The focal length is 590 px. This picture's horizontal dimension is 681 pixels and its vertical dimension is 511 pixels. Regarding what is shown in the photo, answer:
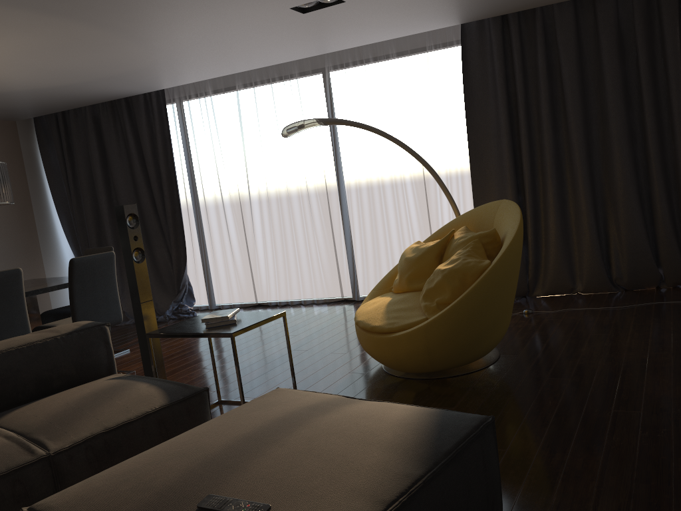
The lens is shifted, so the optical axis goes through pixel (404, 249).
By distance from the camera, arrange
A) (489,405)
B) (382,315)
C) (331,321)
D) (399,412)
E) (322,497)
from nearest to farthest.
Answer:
1. (322,497)
2. (399,412)
3. (489,405)
4. (382,315)
5. (331,321)

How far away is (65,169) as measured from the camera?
23.4 feet

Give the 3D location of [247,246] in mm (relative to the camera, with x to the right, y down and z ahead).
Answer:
(-1798, -36, 6668)

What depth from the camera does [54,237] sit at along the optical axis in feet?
24.0

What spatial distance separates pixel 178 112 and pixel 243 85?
2.96 feet

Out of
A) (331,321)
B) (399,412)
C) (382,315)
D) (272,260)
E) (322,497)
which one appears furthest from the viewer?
(272,260)

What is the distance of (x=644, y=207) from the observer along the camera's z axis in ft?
16.6

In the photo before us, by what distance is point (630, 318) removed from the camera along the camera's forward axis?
14.3 feet

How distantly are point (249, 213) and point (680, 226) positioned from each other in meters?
4.43

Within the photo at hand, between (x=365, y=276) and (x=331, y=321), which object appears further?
(x=365, y=276)

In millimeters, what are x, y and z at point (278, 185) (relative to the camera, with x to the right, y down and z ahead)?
(-1388, -706, 6419)

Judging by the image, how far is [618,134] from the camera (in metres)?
4.88

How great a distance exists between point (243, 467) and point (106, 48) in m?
4.01

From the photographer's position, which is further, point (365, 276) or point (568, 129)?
point (365, 276)

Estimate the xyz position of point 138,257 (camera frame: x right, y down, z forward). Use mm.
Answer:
(-1577, 48, 3467)

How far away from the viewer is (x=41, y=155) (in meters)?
7.22

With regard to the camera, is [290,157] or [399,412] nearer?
[399,412]

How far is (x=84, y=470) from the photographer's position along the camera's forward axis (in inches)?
85.6

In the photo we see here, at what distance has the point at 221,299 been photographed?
22.5ft

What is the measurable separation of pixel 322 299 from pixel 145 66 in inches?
113

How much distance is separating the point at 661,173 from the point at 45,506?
15.3 feet

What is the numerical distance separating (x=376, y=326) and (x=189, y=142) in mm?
4308

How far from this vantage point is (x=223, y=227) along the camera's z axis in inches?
265
